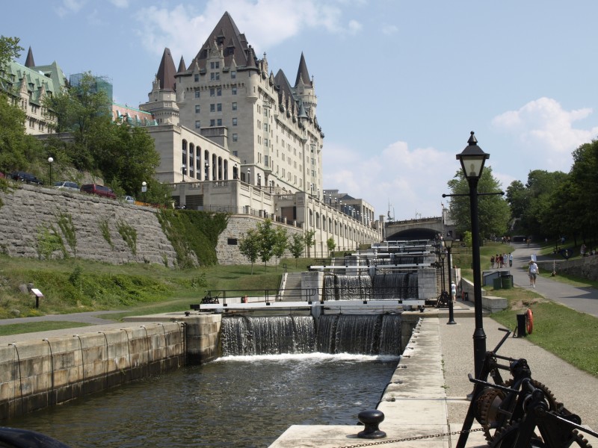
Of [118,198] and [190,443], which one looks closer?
[190,443]

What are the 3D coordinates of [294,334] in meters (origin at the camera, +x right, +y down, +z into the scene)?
(-0.22, 4.90, 29.41)

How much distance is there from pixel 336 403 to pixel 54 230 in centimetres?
3324

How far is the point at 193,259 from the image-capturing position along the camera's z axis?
60.2m

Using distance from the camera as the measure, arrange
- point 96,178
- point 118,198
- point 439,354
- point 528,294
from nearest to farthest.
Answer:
point 439,354, point 528,294, point 118,198, point 96,178

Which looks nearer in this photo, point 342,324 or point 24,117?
point 342,324

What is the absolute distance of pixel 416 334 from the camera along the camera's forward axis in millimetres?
22547

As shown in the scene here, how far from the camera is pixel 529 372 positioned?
659cm

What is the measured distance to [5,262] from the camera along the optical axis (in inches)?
1458

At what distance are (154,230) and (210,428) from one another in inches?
1715

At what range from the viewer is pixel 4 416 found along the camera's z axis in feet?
52.0

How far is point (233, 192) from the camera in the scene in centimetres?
7519

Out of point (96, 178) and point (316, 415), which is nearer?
point (316, 415)

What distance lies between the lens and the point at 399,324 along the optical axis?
1134 inches

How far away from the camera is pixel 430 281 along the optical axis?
41.9 meters

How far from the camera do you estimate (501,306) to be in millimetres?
30578

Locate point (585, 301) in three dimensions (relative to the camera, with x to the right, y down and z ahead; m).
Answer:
(13.88, 3.74, 32.03)

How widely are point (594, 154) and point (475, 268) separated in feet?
193

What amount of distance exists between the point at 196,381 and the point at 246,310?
1137 centimetres

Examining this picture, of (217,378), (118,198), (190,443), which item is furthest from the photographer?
(118,198)

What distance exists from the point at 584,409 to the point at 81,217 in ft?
144

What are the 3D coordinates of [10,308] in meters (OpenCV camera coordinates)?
(-12.93, 3.77, 29.70)

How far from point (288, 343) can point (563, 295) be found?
16.3 metres
